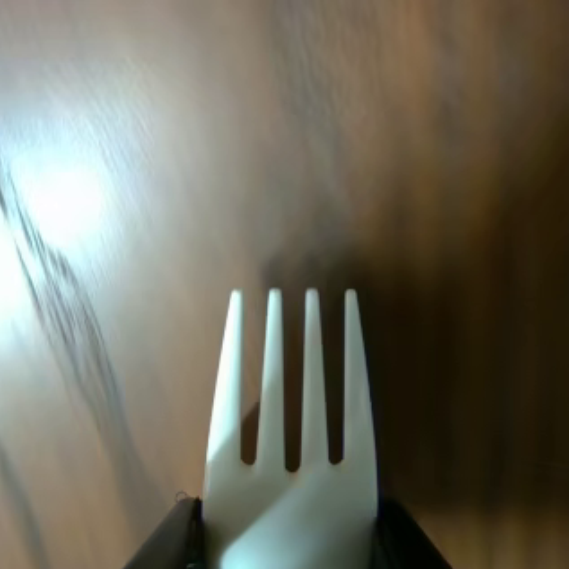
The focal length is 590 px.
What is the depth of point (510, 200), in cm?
8.0
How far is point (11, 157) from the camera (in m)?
0.081
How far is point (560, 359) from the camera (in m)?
0.090
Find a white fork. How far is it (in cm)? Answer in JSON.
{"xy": [288, 519], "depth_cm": 8.2}
